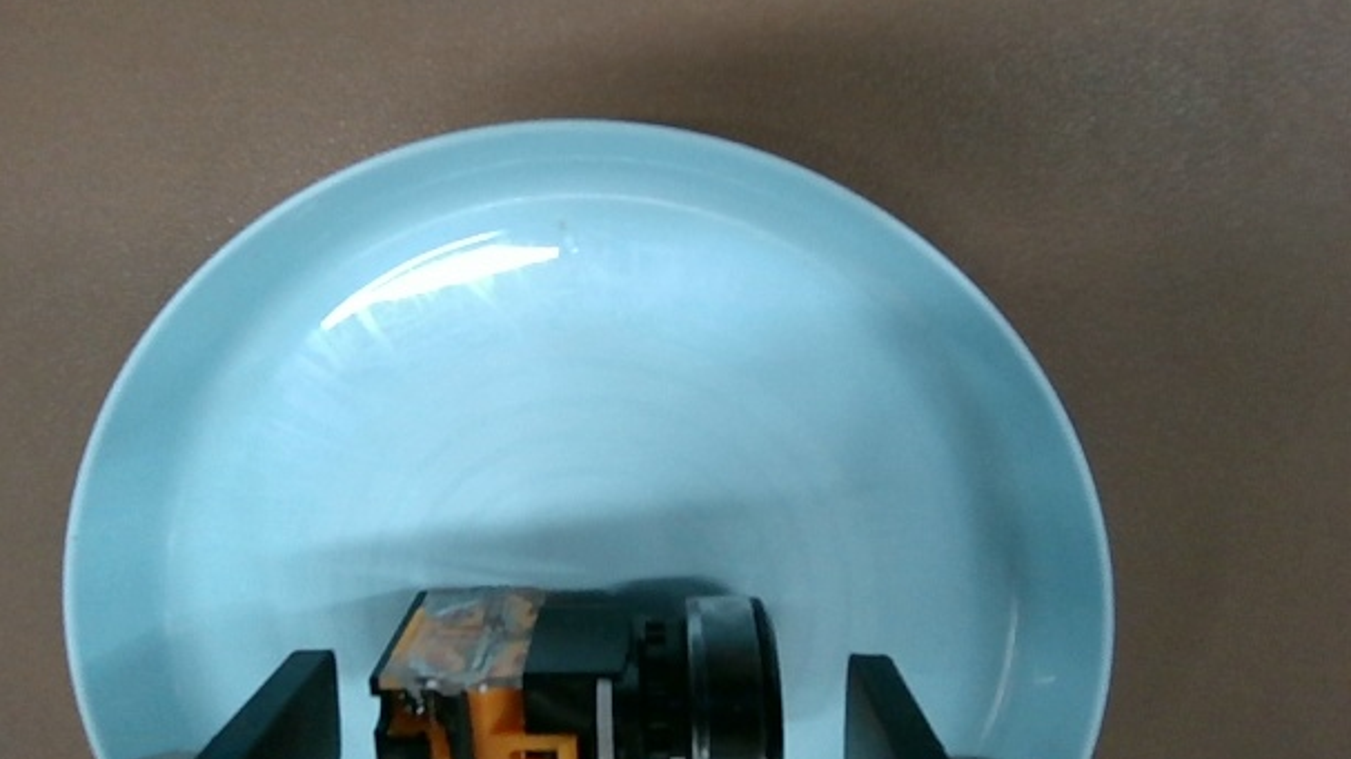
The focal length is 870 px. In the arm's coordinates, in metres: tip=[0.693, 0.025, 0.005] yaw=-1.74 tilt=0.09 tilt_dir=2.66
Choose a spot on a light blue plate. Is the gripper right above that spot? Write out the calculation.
Light blue plate: at (553, 355)
Going straight down, the gripper lands at: (591, 700)
Error right in the image ~ -0.004 m
Error up in the image ~ 0.067 m
Image right, in the arm's axes = (cos(yaw), sin(yaw)) = (cos(-1.74), sin(-1.74)) = (-0.168, -0.986)
Image up, in the arm's axes = (-sin(yaw), cos(yaw)) = (0.986, -0.168)
Move = error right * image right + error up * image up = -0.004 * (-0.168, -0.986) + 0.067 * (0.986, -0.168) = (0.067, -0.007) m
Target = tip + move = (0.693, 0.025) + (0.067, -0.007) = (0.760, 0.018) m
Distance to move = sqrt(0.067**2 + (-0.007)**2) = 0.067 m
Lined up (within 0.02 m)? 0.067 >= 0.02, so no
